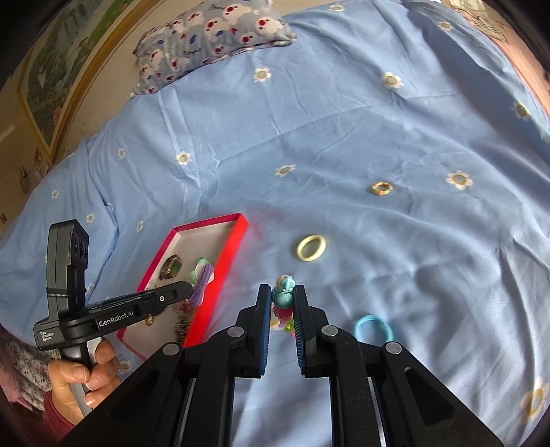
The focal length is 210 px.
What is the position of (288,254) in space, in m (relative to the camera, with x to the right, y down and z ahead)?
(0.012, 0.025, 0.283)

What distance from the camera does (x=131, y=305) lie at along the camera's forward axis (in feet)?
0.42

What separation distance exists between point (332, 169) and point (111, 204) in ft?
3.04

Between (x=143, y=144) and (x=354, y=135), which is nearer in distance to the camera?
(x=354, y=135)

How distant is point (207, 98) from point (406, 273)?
0.62 metres

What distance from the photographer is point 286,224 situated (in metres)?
0.32

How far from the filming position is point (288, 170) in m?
0.42

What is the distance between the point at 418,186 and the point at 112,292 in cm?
77.7

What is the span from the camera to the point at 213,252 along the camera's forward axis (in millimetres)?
365

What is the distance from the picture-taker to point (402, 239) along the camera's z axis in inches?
8.17

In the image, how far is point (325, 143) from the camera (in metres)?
0.41

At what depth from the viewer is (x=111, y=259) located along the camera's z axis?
2.134ft

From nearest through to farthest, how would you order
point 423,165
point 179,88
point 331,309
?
point 331,309, point 423,165, point 179,88

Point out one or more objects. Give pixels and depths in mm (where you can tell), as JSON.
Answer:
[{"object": "box", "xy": [237, 241], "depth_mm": 345}, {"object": "multicoloured ring", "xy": [382, 188]}, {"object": "yellow ring", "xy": [311, 248]}, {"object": "blue hair tie", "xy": [373, 329]}, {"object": "purple hair tie", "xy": [203, 287]}, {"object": "patterned pillow", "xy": [213, 38]}]

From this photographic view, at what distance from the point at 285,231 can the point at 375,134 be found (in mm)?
271

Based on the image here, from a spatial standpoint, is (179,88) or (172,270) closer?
(172,270)

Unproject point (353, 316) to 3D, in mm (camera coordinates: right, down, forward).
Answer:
(72, 78, 185)

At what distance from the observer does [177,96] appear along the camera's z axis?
486mm
